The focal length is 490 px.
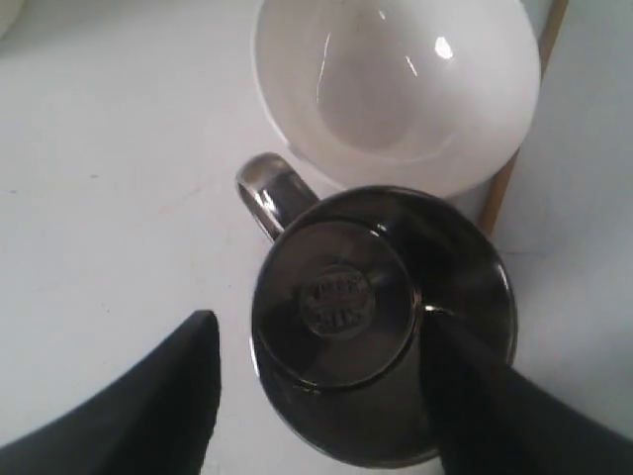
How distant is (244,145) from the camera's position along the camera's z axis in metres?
0.23

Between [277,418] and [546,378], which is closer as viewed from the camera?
[277,418]

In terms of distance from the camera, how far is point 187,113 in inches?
8.84

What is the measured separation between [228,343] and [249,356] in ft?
0.04

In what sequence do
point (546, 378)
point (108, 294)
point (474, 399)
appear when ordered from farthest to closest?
point (546, 378)
point (108, 294)
point (474, 399)

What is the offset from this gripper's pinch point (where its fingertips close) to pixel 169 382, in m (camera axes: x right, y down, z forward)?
(-0.029, -0.001, -0.028)

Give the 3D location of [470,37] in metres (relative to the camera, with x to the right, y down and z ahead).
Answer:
(0.079, -0.091, 0.250)

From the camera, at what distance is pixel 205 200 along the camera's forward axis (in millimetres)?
221

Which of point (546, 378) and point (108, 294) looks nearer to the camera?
point (108, 294)

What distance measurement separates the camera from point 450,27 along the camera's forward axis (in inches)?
9.91

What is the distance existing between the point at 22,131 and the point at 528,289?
244 mm

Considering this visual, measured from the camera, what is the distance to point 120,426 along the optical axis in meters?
0.07

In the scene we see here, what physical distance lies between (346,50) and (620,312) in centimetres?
19.0

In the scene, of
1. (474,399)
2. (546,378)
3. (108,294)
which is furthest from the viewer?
(546,378)

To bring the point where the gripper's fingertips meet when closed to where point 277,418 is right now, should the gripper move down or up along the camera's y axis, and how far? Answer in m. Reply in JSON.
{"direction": "down", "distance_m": 0.056}

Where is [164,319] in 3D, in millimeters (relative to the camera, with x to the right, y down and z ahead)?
(-65, 45, 211)

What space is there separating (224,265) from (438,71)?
144 mm

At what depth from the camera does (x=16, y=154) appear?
0.689 ft

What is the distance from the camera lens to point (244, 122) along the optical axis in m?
0.23

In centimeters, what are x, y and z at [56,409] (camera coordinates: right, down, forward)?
(-10.4, 7.8, 19.9)

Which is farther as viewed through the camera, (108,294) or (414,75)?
(414,75)

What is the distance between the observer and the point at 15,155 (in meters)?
0.21

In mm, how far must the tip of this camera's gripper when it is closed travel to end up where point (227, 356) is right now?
106

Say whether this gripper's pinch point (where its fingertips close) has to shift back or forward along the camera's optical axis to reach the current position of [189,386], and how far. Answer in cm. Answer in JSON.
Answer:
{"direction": "back", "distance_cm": 1.7}

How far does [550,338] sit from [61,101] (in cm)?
25.3

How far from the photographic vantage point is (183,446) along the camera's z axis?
0.329 feet

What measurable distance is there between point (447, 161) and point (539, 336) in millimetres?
97
